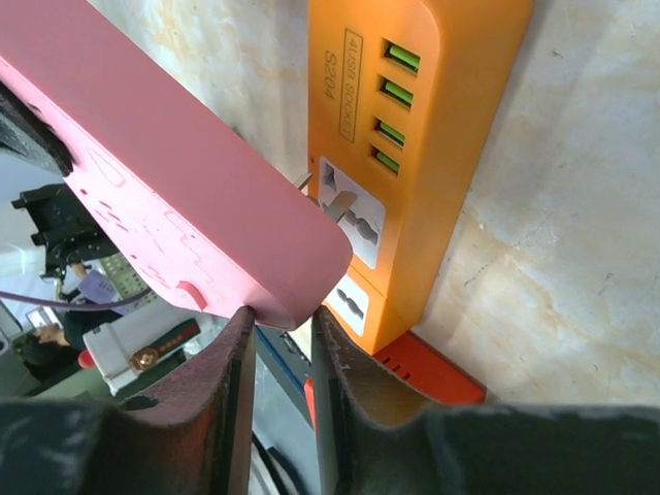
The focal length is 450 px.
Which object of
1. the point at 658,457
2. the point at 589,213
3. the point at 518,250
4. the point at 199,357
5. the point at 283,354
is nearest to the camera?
the point at 658,457

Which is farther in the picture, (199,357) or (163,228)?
(163,228)

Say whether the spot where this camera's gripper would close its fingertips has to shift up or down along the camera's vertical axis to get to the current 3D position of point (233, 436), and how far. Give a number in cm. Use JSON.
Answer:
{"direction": "down", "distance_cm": 1.8}

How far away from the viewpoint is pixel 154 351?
0.57 meters

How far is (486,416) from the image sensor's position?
3.5cm

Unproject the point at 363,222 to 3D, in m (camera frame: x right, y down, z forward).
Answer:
(0.011, -0.009, 0.156)

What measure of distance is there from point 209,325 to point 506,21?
578 mm

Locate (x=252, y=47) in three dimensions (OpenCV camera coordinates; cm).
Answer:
(-3.9, -9.9, 21.8)

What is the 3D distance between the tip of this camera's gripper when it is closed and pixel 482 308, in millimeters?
80

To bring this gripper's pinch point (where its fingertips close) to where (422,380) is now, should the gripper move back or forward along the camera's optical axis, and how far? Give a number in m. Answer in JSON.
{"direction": "forward", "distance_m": 0.059}

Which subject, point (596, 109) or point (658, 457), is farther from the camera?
point (596, 109)

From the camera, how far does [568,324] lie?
14.9 cm

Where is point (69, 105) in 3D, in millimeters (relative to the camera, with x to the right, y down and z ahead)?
(-67, -37, 110)

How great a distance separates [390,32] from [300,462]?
0.63 metres

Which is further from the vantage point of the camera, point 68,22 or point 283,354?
point 283,354

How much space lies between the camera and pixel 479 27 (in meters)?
0.10

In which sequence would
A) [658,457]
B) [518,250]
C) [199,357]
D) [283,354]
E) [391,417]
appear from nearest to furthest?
1. [658,457]
2. [391,417]
3. [199,357]
4. [518,250]
5. [283,354]

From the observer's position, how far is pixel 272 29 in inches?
7.76

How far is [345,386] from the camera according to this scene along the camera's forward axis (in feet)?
0.27

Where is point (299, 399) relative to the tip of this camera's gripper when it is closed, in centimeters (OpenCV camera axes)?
(-1.7, 13.6, 31.1)

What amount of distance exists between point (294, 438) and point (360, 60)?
554 millimetres

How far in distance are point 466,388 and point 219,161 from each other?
151 mm

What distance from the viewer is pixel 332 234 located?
0.437ft

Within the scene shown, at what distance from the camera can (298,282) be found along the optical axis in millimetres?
127

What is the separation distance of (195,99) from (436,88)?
64mm

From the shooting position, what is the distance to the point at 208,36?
0.807ft

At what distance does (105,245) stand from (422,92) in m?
0.47
